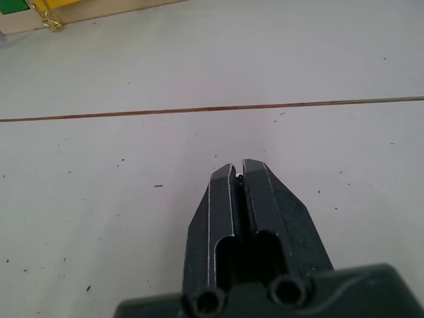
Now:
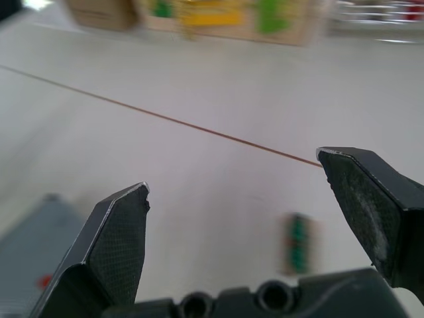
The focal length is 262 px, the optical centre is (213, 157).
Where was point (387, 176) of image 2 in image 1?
on the gripper
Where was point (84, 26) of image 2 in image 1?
out of view
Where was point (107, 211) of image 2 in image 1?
on the gripper
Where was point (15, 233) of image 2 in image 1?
out of view
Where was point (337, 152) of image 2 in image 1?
on the gripper
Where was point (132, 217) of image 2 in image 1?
on the gripper
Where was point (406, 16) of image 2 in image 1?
out of view
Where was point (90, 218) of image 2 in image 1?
on the gripper
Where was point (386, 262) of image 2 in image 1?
on the gripper
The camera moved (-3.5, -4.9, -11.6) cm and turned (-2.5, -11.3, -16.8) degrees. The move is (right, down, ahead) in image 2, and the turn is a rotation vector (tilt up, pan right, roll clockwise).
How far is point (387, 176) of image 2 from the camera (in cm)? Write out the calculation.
In image 1: it moves with the camera, so can't triangulate
Depth ~ 6.8 cm
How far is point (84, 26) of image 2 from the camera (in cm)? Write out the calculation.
In image 1: out of view, so can't triangulate
Depth ~ 50.0 cm
